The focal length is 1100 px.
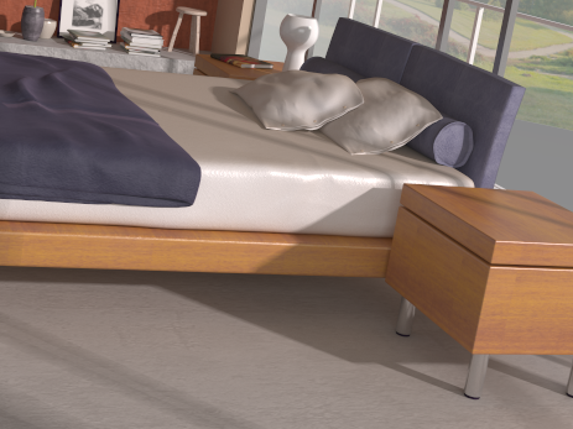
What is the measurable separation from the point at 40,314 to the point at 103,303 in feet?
0.89

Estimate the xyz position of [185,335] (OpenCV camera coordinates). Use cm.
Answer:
(-35, 42, 382)

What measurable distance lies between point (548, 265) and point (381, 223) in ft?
2.49

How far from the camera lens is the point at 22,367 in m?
3.37

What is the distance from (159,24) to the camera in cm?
843

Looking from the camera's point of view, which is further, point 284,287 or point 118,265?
point 284,287

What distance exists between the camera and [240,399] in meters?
3.43

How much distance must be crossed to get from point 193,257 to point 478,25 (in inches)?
137

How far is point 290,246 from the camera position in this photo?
13.2ft

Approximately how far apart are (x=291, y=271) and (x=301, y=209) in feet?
0.75

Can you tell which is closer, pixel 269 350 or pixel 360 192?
pixel 269 350

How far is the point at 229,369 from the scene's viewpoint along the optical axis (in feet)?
11.9

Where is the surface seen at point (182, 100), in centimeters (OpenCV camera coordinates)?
(-47, -51, 490)

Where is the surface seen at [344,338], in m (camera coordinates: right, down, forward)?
(0.21, 0.44, 4.06)

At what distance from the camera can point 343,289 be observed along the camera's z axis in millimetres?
4558

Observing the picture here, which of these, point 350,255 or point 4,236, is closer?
point 4,236

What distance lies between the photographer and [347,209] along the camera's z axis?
13.6ft

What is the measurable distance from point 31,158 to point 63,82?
1.14 m

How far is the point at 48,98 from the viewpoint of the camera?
4329 mm

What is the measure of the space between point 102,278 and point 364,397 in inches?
46.2

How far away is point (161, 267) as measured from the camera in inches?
152

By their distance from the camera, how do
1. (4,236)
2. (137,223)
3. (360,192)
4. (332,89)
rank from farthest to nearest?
(332,89) > (360,192) > (137,223) > (4,236)

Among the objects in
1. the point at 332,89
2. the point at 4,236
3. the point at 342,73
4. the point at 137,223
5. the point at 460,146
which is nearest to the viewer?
the point at 4,236
